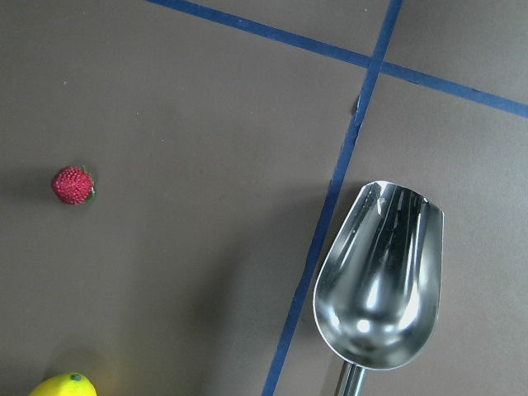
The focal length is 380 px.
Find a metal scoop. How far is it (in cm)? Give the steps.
Pixel: (379, 280)
Endpoints: (371, 369), (384, 181)
Span in pixels = √((384 - 371)² + (369 - 181)²) = 188 px
True span ≈ 14.7 cm
Depth = focal length × true span / span in pixels = 380 × 14.7 / 188 = 29.7 cm
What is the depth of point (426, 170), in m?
0.326
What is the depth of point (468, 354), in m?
0.332
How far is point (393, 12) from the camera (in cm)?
32.2
